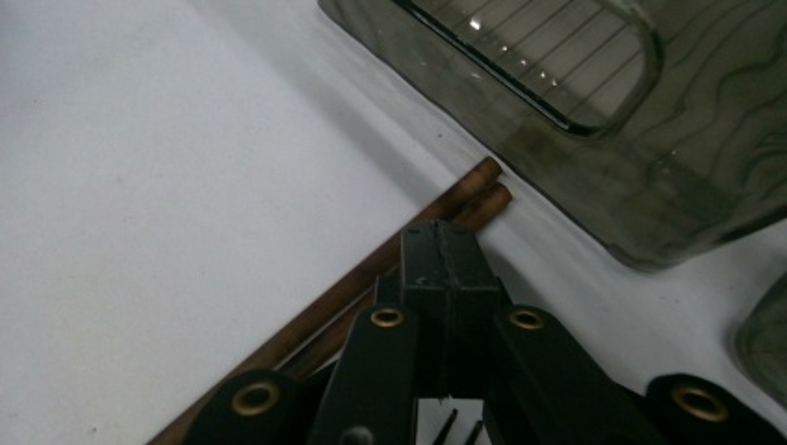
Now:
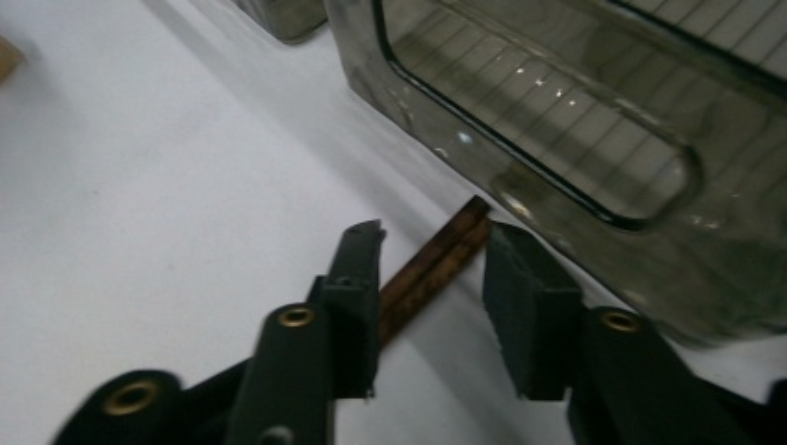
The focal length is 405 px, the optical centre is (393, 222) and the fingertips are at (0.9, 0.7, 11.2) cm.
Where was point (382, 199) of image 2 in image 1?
[346, 121]
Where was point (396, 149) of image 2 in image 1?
[364, 72]
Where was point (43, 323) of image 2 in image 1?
out of view
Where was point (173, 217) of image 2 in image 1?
[123, 130]
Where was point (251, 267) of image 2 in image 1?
[206, 184]
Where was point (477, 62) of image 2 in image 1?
out of view
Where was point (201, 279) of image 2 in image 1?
[152, 193]
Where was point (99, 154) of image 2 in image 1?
[42, 62]
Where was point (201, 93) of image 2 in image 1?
[159, 5]
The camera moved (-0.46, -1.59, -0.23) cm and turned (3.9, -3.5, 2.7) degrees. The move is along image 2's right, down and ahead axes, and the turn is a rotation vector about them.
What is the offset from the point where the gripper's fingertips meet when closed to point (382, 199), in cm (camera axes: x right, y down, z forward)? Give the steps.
In image 1: (346, 121)
Lens distortion: small
Without the rotation = (346, 121) rotated by (-3.9, 3.5, -2.7) degrees = (367, 152)
Disparity in y = 152 - 199 = -47 px
Pixels from centre = 152 - 222 = -70 px
Depth = (focal length × move down - pixels from centre × move ahead) / disparity = (405 × (-1.59) - (-70) × (-0.23)) / (-47) = (-643.95 - 16.1) / (-47) = -660.05 / (-47) = 14.0 cm
Right of the camera = (x - centre x) × depth / focal length = (382 - 393) × 14.0 / 405 = -0.4 cm
Down from the camera = (y - centre y) × depth / focal length = (199 - 222) × 14.0 / 405 = -0.8 cm
From the fingertips = (right, down, depth) - fingertips = (-0.4, -0.8, 14.0) - (0.9, 0.7, 11.2) = (-1.3, -1.5, 2.8) cm
Between the fingers? no
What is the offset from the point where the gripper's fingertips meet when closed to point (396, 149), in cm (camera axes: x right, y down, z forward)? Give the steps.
In image 1: (364, 72)
Lens distortion: small
Without the rotation = (364, 72) rotated by (-3.9, 3.5, -2.7) degrees = (383, 104)
Disparity in y = 104 - 149 = -45 px
Pixels from centre = 104 - 222 = -118 px
Depth = (focal length × move down - pixels from centre × move ahead) / disparity = (405 × (-1.59) - (-118) × (-0.23)) / (-45) = (-643.95 - 27.14) / (-45) = -671.09 / (-45) = 14.9 cm
Right of the camera = (x - centre x) × depth / focal length = (396 - 393) × 14.9 / 405 = 0.1 cm
Down from the camera = (y - centre y) × depth / focal length = (149 - 222) × 14.9 / 405 = -2.7 cm
From the fingertips = (right, down, depth) - fingertips = (0.1, -2.7, 14.9) - (0.9, 0.7, 11.2) = (-0.8, -3.4, 3.7) cm
Between the fingers? no
